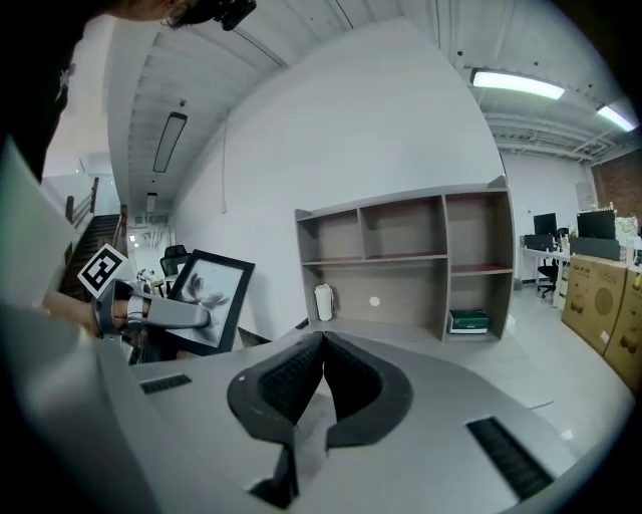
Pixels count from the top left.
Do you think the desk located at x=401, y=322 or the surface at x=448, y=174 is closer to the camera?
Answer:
The surface at x=448, y=174.
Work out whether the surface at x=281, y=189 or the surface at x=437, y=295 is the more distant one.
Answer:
The surface at x=281, y=189.
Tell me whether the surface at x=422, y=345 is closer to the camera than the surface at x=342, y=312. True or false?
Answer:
True.
